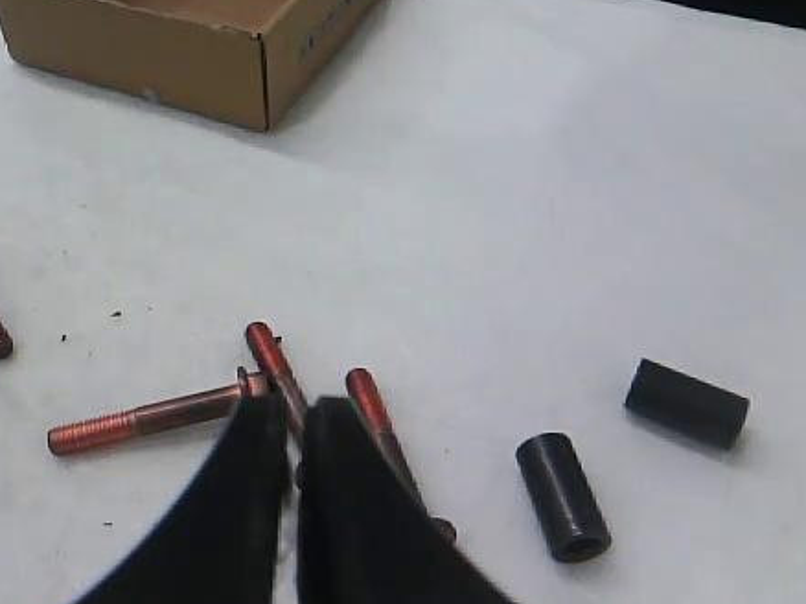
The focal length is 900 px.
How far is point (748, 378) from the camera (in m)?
0.312
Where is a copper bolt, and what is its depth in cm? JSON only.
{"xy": [214, 404], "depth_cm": 30.1}
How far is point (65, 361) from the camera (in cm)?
32.6
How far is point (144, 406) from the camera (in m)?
0.305
